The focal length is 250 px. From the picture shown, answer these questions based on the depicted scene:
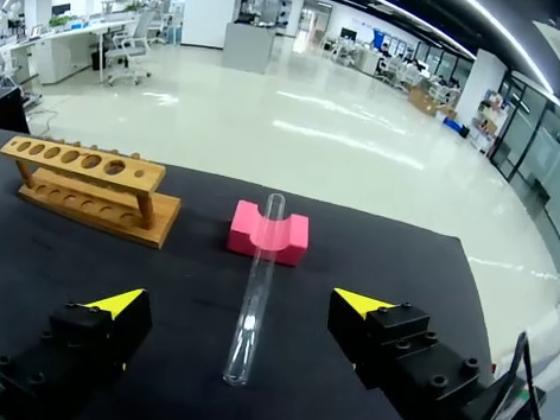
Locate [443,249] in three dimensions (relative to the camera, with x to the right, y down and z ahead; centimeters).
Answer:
(29.1, 7.0, 37.2)

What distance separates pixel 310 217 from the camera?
0.33 metres

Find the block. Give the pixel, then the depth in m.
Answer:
(273, 236), 0.262 m

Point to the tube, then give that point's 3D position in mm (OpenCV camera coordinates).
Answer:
(253, 291), at (-25, 80, 235)

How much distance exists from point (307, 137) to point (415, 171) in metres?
1.28

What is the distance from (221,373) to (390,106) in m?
4.79

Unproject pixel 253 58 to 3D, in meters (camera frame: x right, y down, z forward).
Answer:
(-0.331, -2.233, 3.208)

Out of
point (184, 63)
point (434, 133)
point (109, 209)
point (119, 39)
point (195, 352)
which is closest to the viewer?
point (195, 352)

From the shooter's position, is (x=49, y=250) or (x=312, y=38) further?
(x=312, y=38)

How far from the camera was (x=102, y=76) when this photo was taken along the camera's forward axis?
2.27 metres

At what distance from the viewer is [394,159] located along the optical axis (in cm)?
250.2

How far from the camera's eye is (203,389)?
0.16 m

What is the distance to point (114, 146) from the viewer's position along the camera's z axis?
4.962 feet

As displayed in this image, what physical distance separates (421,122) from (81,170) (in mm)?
5017

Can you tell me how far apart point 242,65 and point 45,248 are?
381.0cm

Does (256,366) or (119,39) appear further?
(119,39)

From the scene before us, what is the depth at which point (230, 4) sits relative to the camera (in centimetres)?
340.2

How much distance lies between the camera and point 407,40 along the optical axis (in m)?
4.65

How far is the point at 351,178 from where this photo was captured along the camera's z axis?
1995 millimetres
